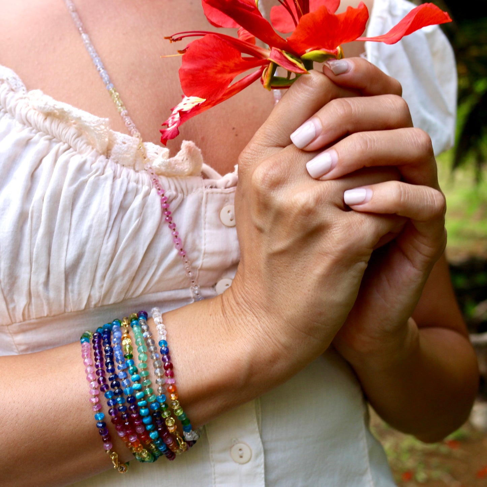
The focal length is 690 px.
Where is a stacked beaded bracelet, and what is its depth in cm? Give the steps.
Position in the image: (134, 391)
Endpoints: (109, 324), (156, 458)
Apparent size = sqrt((156 - 109)^2 + (458 - 324)^2) = 142 px
Physical size: about 6.3 cm
Distance = focal length * physical size / apparent size = 690 * 6.3 / 142 = 30.6 cm
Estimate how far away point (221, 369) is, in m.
0.305
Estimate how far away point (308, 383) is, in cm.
36.5
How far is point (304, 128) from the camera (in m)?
0.275
